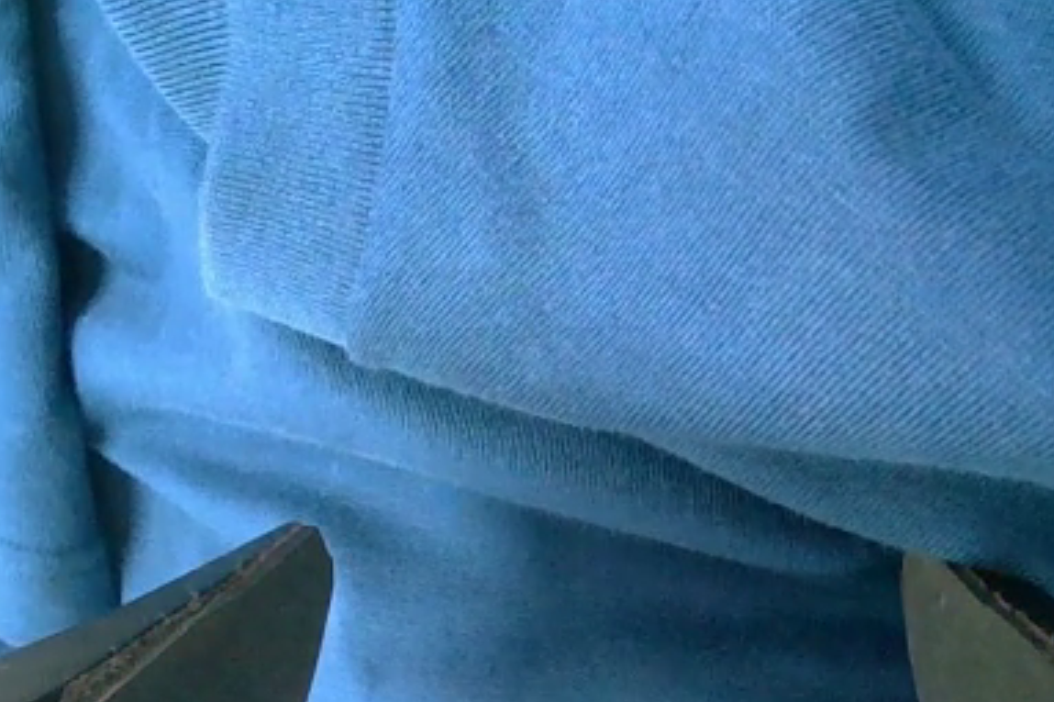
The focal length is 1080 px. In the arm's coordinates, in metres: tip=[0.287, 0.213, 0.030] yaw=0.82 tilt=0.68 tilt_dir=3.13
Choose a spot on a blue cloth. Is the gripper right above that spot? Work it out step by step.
Blue cloth: pixel (689, 306)
Where the gripper would land: (657, 517)
Offset right in the image ≈ 0.013 m
Offset up in the image ≈ 0.038 m
Image right, in the arm's axes = (cos(yaw), sin(yaw)) = (cos(0.82), sin(0.82)) = (0.682, 0.731)
Image up, in the arm's axes = (-sin(yaw), cos(yaw)) = (-0.731, 0.682)
Move = offset right × image right + offset up × image up = 0.013 × (0.682, 0.731) + 0.038 × (-0.731, 0.682) = (-0.019, 0.035) m
New position = tip + move = (0.287, 0.213) + (-0.019, 0.035) = (0.268, 0.248) m
Length of the move = √((-0.019)² + 0.035²) = 0.040 m
Lined up (within 0.02 m)? 0.040 ≥ 0.02, so no
